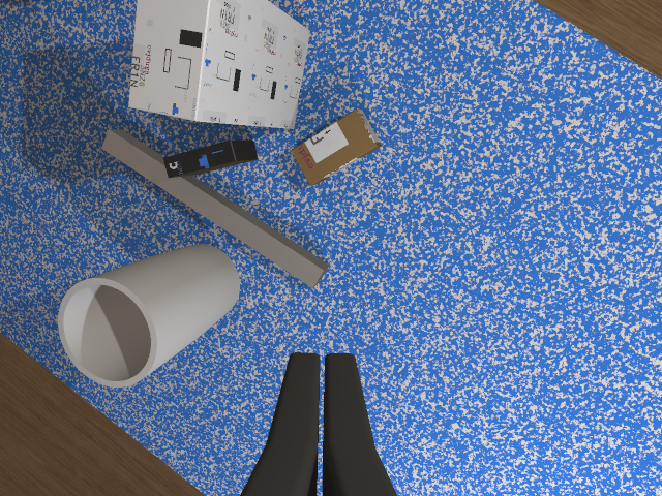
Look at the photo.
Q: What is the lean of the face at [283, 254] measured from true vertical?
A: 90 deg
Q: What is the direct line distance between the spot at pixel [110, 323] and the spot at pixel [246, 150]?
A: 182 millimeters
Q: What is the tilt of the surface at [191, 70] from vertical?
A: 90 deg
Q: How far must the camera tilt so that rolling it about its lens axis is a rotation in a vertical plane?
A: 71 deg
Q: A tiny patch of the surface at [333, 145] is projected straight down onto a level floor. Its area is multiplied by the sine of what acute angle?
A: 90 deg
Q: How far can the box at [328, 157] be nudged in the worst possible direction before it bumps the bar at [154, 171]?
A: 57 millimeters
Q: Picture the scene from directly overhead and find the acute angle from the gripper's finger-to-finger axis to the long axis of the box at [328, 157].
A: 32 deg
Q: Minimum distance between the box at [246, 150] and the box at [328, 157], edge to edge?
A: 39 millimeters
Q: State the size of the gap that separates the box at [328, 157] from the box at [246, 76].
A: 17 millimeters
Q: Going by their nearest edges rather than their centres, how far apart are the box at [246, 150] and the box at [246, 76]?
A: 16 millimeters
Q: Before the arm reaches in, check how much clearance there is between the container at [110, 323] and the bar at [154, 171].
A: 26 millimeters
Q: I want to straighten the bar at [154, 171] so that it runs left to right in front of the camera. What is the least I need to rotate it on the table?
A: 30 deg
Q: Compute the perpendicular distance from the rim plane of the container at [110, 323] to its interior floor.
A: 135 millimeters
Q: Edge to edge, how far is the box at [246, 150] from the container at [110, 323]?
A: 63 millimeters
